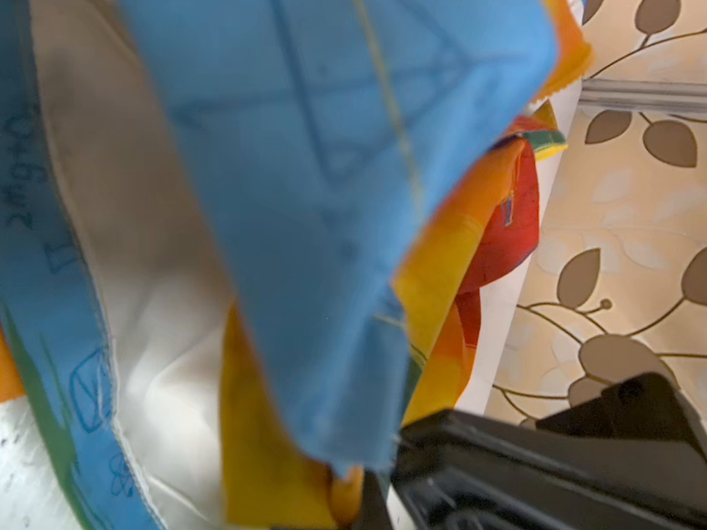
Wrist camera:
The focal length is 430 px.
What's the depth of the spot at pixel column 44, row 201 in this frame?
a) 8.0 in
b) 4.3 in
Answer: b)
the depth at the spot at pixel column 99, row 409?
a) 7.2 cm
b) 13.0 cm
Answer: b)
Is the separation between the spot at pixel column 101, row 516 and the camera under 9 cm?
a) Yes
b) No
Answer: b)
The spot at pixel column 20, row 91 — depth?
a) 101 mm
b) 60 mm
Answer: a)
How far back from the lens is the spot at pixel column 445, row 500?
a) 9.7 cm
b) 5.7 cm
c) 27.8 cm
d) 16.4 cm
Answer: a)
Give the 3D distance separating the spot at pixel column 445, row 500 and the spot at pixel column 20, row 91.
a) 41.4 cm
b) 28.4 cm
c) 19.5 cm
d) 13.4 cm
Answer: d)
